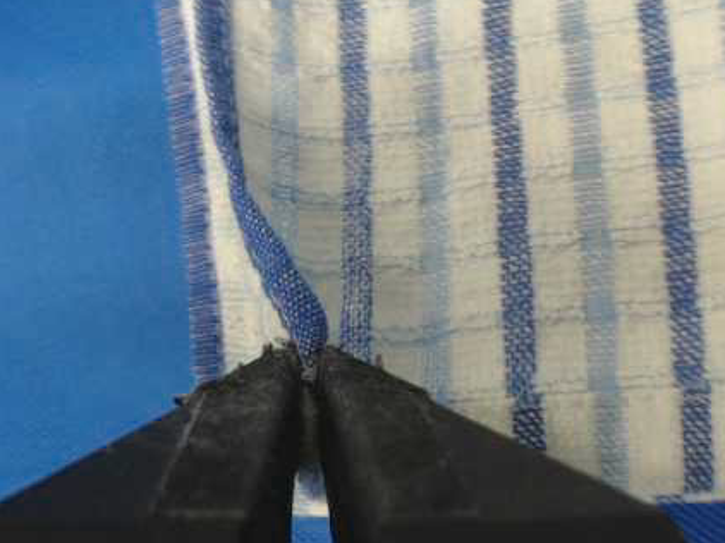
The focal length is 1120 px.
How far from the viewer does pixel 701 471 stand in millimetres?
188

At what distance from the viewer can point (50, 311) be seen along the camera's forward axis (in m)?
0.233

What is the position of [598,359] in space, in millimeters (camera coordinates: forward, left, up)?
(192, -40, -15)

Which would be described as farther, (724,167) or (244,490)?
(724,167)

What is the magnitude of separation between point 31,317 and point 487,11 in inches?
4.42

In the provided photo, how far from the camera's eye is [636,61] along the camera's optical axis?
0.668 ft

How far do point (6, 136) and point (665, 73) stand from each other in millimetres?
137

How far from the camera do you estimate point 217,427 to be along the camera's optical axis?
0.109 meters

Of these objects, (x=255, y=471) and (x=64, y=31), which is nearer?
(x=255, y=471)

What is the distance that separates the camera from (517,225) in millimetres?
199

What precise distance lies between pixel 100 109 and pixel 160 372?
58 millimetres

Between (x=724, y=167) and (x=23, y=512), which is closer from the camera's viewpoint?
(x=23, y=512)

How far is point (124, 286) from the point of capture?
0.750 feet

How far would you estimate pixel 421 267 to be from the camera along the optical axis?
7.89 inches

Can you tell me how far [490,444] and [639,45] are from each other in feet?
0.387

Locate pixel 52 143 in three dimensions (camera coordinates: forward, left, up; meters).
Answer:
(0.238, 0.067, 0.028)

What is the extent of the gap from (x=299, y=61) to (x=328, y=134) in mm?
16

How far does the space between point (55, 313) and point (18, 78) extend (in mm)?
53

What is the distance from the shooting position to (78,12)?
239 mm

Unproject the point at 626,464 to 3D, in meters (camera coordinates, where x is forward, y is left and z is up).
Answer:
(0.189, -0.044, -0.033)

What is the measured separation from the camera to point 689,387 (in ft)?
0.623
